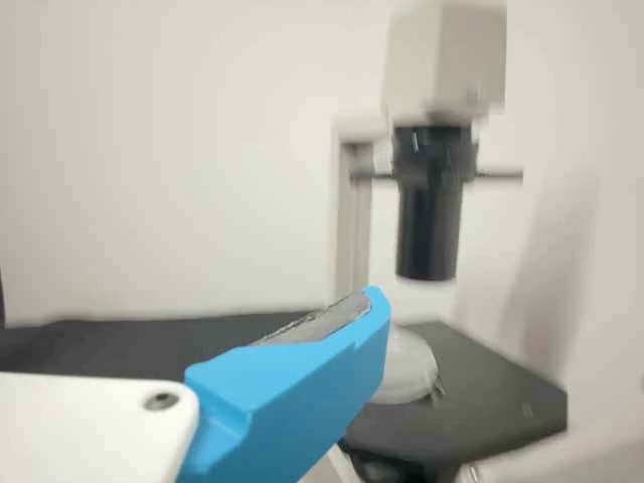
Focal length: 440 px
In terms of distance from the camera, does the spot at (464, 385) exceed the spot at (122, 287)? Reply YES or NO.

NO

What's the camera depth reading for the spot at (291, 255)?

94.3 cm

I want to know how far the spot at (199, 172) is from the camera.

91.5 cm

